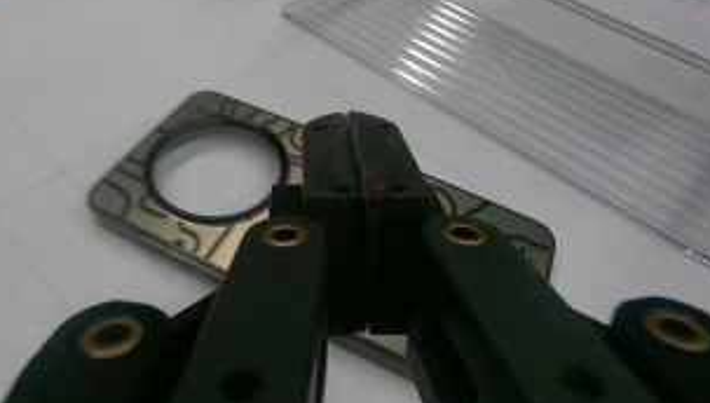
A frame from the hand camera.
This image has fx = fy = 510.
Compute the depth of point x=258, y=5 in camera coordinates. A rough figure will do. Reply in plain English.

In camera coordinates, point x=258, y=5 has a depth of 29cm.

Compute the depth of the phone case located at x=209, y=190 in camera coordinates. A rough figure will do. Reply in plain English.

In camera coordinates, the phone case located at x=209, y=190 has a depth of 20cm.

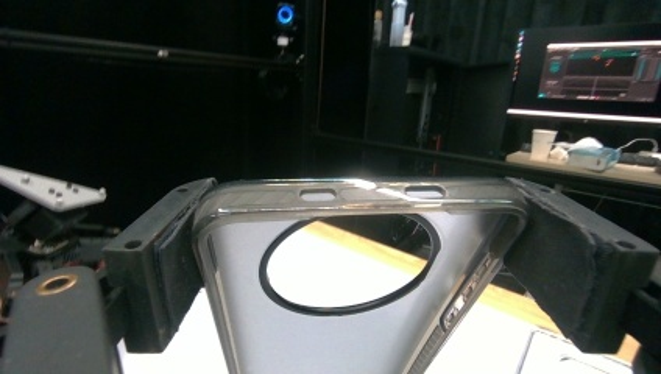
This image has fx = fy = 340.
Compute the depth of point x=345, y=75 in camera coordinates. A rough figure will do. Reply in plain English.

In camera coordinates, point x=345, y=75 has a depth of 156cm.

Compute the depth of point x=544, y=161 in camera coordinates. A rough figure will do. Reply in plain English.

In camera coordinates, point x=544, y=161 has a depth of 120cm.

